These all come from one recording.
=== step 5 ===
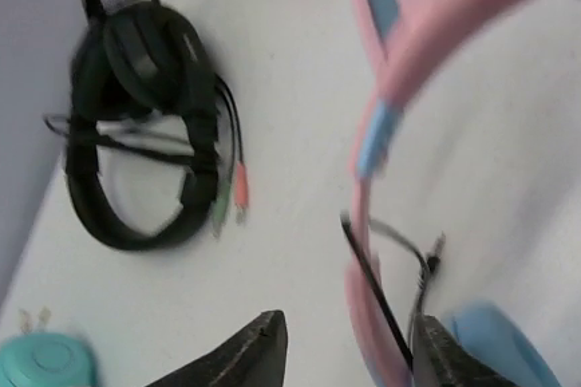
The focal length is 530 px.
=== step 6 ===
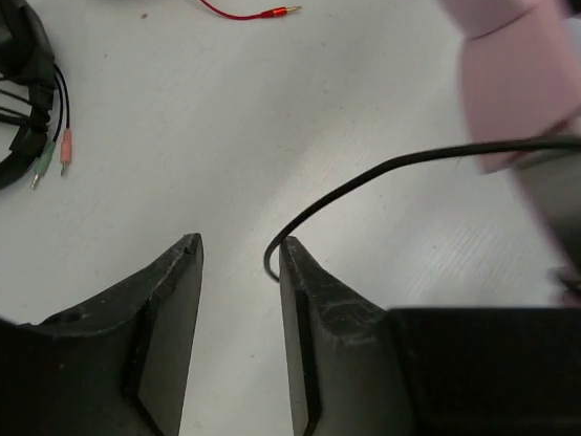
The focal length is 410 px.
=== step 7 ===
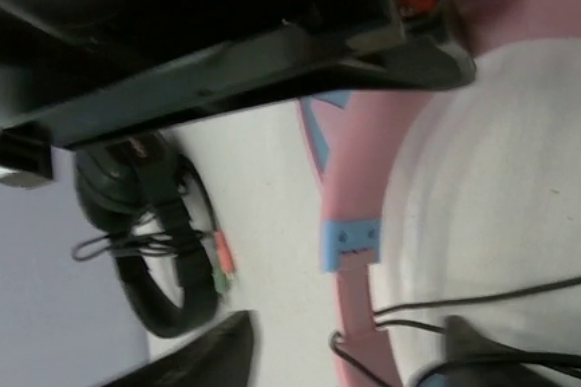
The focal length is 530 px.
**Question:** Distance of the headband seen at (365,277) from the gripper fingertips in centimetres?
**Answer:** 7.4

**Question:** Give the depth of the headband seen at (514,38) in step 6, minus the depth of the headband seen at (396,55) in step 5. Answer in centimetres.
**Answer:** -5.5

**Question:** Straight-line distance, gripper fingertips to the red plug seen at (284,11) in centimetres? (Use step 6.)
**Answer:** 30.9

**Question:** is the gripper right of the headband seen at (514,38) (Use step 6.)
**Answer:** No

